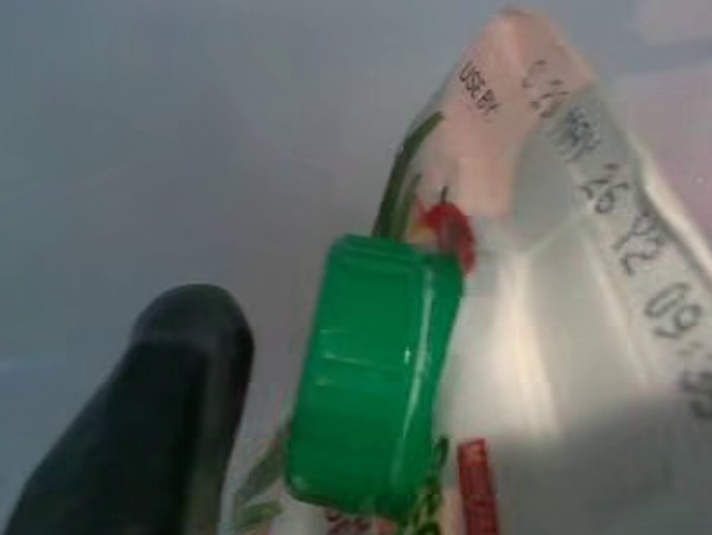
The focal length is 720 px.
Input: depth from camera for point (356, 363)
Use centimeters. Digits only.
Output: 7.3
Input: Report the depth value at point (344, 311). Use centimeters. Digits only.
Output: 7.4
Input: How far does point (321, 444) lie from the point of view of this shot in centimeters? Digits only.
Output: 7.5
